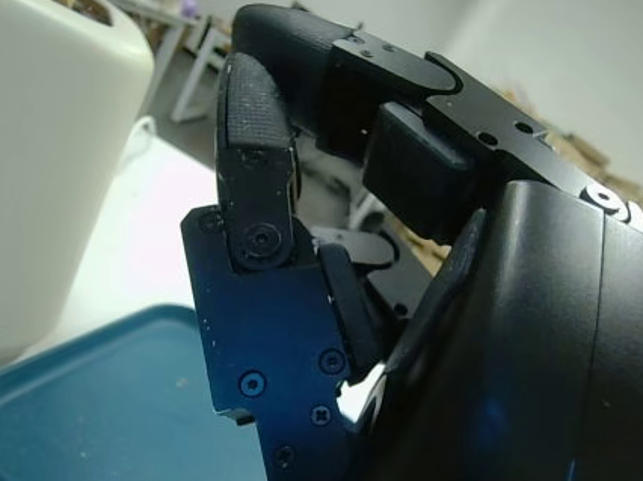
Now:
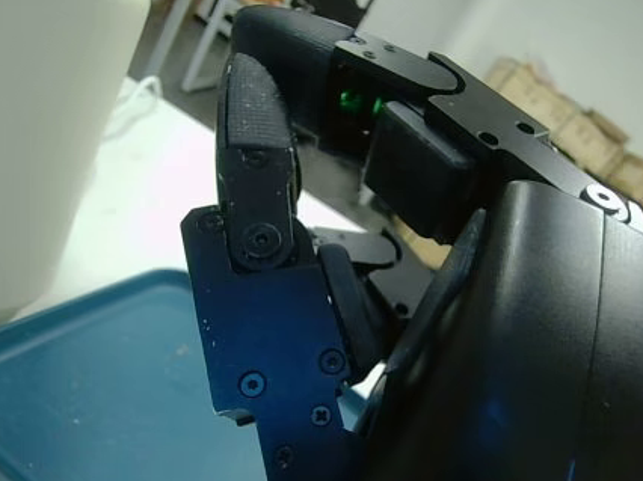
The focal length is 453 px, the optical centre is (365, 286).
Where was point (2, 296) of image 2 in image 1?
[12, 336]
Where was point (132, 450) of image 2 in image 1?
[136, 480]
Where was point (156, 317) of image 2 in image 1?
[156, 351]
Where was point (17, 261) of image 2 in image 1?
[28, 303]
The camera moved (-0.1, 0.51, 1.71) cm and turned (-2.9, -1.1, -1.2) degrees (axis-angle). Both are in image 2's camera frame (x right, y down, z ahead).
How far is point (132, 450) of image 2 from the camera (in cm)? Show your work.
In image 1: (136, 480)
Lens distortion: small
Without the rotation = (136, 480) rotated by (2.9, 1.1, 1.2) degrees = (148, 447)
Disparity in x = 148 - 132 = 16 px
Pixels from centre = 148 - 365 = -217 px
Depth = (focal length · move right - pixels from centre · move ahead) / disparity = (453 · (-0.1) - (-217) · 1.71) / 16 = (-45.3 - (-371.07)) / 16 = 325.77 / 16 = 20.4 cm
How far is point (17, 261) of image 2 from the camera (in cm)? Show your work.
In image 1: (28, 303)
Lens distortion: small
Without the rotation = (28, 303) rotated by (2.9, 1.1, 1.2) degrees = (41, 273)
Disparity in x = 41 - 17 = 24 px
Pixels from centre = 41 - 365 = -324 px
Depth = (focal length · move right - pixels from centre · move ahead) / disparity = (453 · (-0.1) - (-324) · 1.71) / 24 = (-45.3 - (-554.04)) / 24 = 508.74 / 24 = 21.2 cm
